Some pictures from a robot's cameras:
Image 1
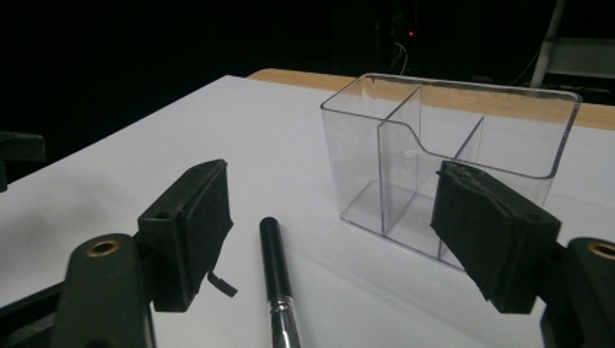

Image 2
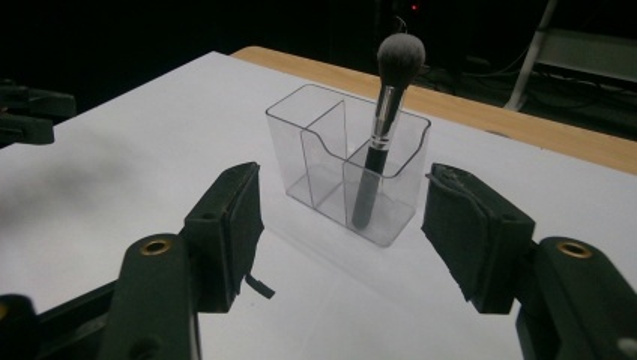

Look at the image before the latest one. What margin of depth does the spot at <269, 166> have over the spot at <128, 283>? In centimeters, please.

28.3 cm

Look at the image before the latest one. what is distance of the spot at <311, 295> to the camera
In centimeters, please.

21.0 cm

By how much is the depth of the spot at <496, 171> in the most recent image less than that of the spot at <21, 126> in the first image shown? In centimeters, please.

24.6 cm

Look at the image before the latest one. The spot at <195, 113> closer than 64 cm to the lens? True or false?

true

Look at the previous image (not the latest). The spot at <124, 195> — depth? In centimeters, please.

34.0 cm

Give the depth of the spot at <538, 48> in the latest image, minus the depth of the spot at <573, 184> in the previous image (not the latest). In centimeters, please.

110.8 cm

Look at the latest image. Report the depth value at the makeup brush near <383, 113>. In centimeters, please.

25.0 cm

